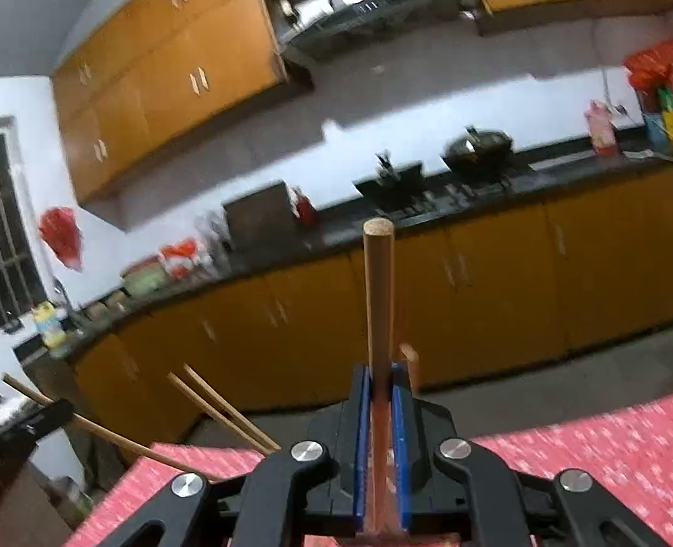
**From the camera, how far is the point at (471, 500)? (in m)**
Roughly 0.061 metres

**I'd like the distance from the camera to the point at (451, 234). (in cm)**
Roughly 132.6 centimetres

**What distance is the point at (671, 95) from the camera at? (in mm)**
Roughly 1129 millimetres

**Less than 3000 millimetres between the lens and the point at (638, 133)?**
Yes

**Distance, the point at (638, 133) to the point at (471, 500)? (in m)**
Roughly 2.104 metres

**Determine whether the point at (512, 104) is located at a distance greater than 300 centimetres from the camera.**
No

